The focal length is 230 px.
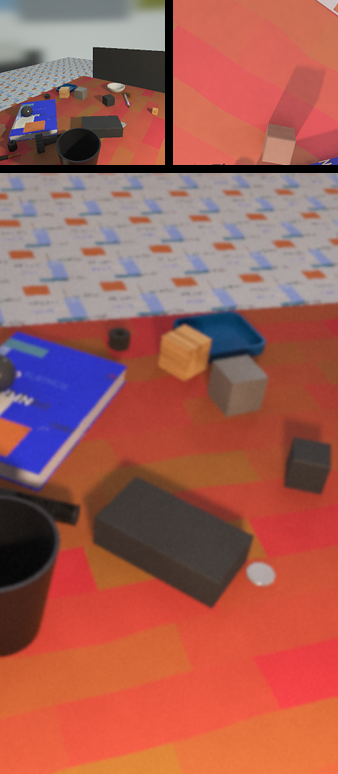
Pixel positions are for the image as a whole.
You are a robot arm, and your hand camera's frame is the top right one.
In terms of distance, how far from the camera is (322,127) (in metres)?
0.239

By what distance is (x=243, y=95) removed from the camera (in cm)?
23.6

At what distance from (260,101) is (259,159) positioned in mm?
69

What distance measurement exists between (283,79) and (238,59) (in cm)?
4.9

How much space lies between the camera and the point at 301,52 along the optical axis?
8.65 inches

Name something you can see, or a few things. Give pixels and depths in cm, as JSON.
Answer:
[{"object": "block", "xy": [278, 144], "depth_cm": 21.7}]

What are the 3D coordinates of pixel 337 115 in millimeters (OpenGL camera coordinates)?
(87, -35, -235)

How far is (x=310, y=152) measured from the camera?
0.816 ft

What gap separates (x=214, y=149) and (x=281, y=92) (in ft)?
0.320

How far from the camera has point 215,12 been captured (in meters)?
0.216

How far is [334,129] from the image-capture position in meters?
0.239

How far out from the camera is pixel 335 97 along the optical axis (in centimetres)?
23.0

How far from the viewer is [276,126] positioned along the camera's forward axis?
237 mm

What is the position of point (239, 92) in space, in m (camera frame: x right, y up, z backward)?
(-0.016, -0.010, -0.236)
